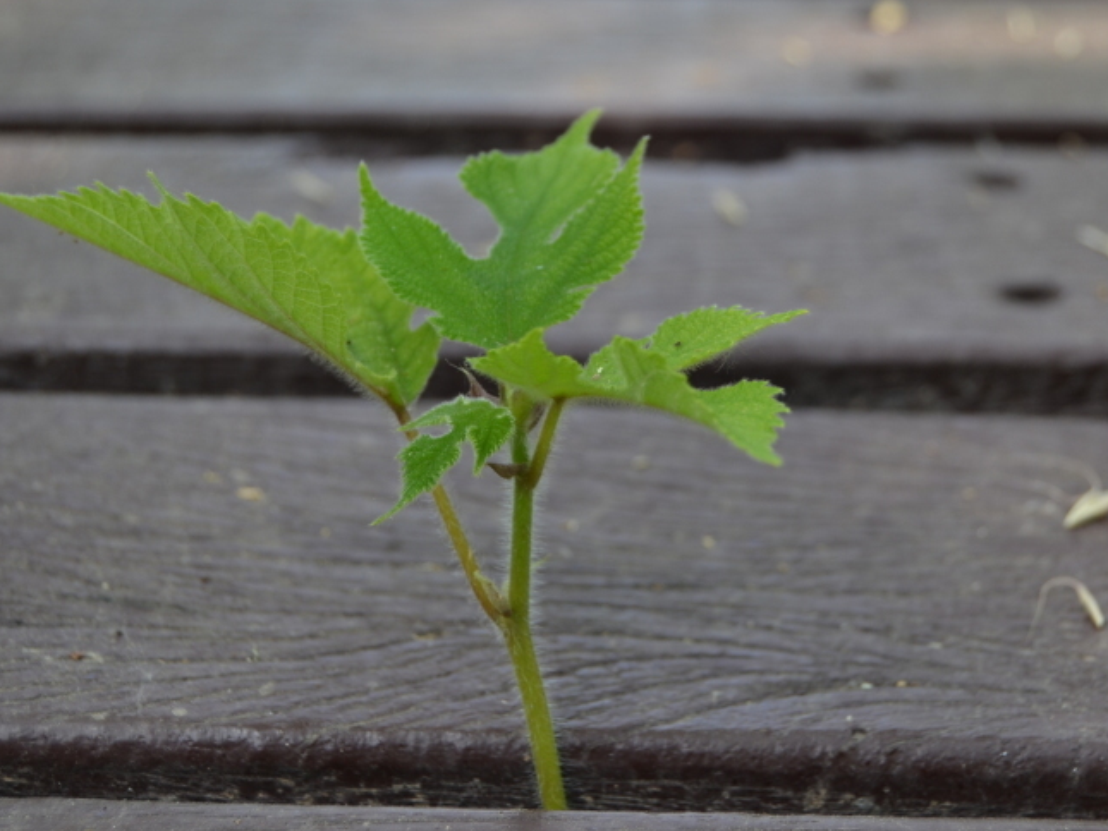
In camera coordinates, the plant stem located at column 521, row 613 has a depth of 27.1 cm.
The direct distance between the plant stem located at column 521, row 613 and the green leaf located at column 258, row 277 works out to 5.6 cm.
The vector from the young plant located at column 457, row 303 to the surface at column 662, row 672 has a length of 7.2 cm.
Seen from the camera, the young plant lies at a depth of 27.2 cm.
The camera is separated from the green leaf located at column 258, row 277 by 25.9 cm.
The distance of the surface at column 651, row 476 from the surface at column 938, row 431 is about 5.3 cm.
